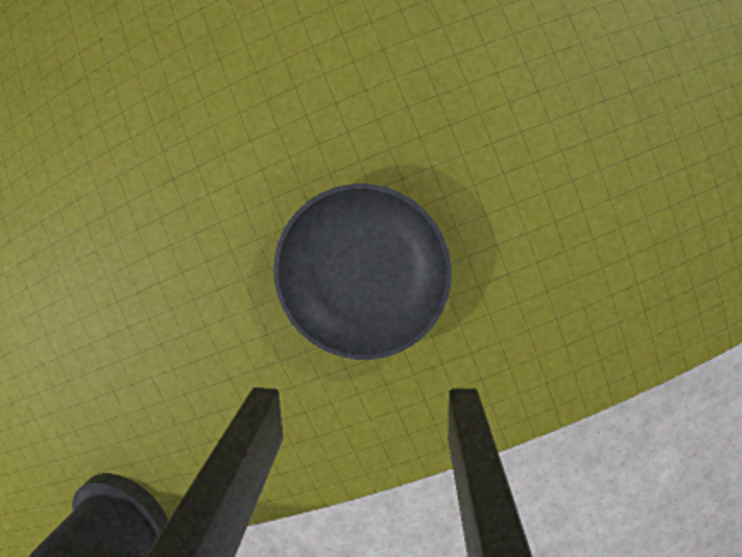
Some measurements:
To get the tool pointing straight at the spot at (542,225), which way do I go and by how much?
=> 9.9 cm to the right; 2.7 cm up.
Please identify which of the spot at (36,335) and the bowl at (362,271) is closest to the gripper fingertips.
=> The bowl at (362,271).
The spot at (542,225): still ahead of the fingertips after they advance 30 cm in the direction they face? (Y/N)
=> N.
